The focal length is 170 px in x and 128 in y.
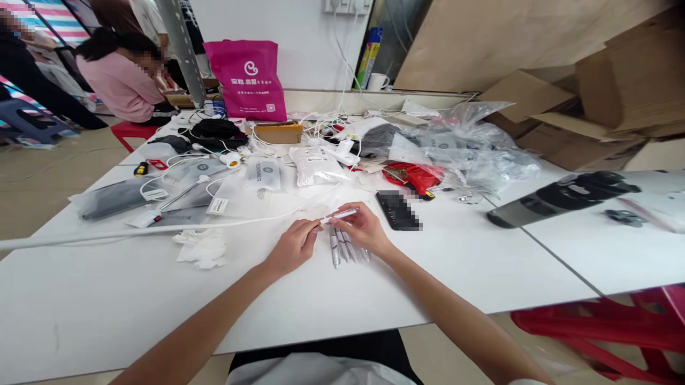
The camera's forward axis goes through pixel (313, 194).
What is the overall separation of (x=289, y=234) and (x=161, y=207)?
34.9 centimetres

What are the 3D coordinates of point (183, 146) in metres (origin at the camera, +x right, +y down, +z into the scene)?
(-0.472, -0.231, 0.607)

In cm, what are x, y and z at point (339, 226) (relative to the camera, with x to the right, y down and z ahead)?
(5.3, 8.6, 34.6)

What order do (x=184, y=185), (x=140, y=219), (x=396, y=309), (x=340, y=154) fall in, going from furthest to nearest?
(x=340, y=154), (x=184, y=185), (x=140, y=219), (x=396, y=309)

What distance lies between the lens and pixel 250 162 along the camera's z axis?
0.552 metres

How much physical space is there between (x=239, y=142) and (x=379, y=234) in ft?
2.097

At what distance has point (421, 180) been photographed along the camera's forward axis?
51.5 centimetres

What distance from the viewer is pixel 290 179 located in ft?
1.798

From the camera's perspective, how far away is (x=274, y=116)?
830 mm

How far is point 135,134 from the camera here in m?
1.387

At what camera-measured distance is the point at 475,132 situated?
0.625 meters

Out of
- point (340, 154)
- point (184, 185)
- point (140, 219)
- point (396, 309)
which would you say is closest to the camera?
point (396, 309)

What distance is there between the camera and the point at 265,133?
67.5 centimetres

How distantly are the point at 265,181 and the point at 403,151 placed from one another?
47.7 cm

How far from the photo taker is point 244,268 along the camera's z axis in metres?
0.357

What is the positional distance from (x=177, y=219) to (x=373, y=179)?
22.88 inches

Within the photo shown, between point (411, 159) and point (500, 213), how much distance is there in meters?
0.345

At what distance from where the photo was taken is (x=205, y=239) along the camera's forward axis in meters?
0.370

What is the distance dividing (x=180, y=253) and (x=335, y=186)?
440 millimetres

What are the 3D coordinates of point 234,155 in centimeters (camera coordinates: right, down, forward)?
(-27.6, -17.9, 58.3)

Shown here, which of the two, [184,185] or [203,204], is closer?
[203,204]

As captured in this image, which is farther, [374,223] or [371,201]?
[371,201]

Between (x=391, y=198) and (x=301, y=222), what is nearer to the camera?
(x=301, y=222)
